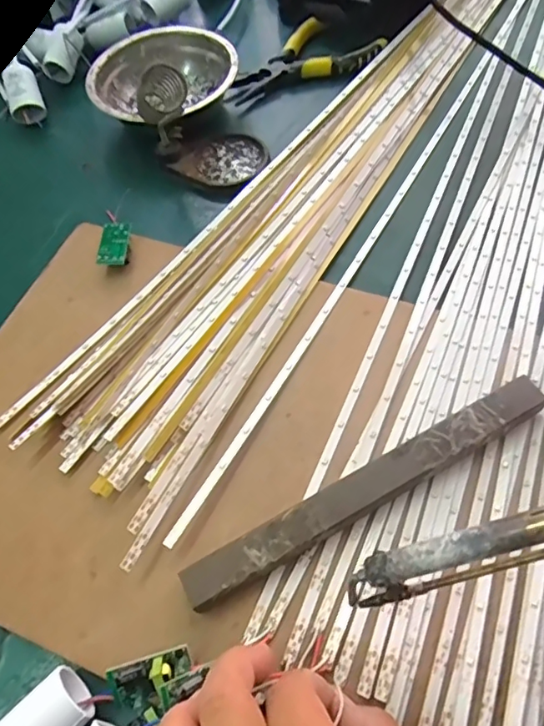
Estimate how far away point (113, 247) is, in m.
0.382
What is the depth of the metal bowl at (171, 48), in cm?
45.9
